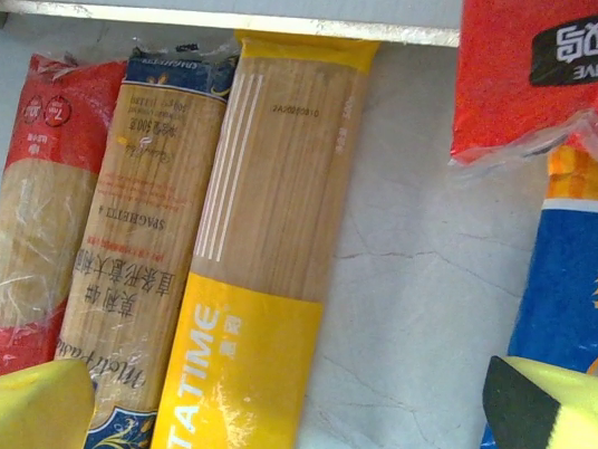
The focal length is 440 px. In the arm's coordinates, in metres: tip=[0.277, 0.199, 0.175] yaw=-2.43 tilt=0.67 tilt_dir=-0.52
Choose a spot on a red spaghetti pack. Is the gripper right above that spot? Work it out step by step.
Red spaghetti pack: at (550, 63)
Going straight down, the gripper lands at: (361, 322)
Gap right in the picture ≈ 0.075 m
Gap up in the picture ≈ 0.091 m
Picture right, in the arm's axes = (cos(yaw), sin(yaw)) = (cos(-2.43), sin(-2.43)) = (-0.757, -0.653)
Picture up, in the arm's axes = (-sin(yaw), cos(yaw)) = (0.653, -0.757)
Move = gap right × picture right + gap up × picture up = 0.075 × (-0.757, -0.653) + 0.091 × (0.653, -0.757) = (0.003, -0.118) m
Goal = tip + move = (0.277, 0.199) + (0.003, -0.118) = (0.280, 0.081) m
Distance to move = √(0.003² + (-0.118)²) = 0.118 m
Lined up (within 0.02 m)? 0.118 ≥ 0.02, so no
